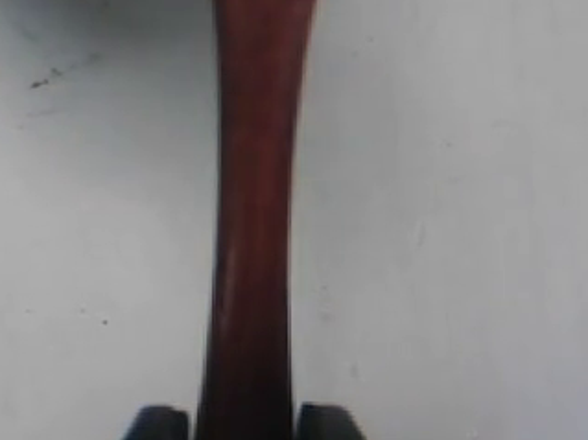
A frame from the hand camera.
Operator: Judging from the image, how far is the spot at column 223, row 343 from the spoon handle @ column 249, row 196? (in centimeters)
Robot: Straight line: 1.7cm.
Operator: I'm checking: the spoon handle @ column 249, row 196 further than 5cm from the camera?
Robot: Yes.
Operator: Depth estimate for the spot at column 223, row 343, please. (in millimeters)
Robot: The spot at column 223, row 343 sits about 102mm away.
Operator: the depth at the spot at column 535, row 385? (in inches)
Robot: It's 11.9in away.
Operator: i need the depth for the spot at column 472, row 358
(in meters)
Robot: The depth is 0.289m.
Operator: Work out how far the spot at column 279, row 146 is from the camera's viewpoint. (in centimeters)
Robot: Its depth is about 9.7cm.
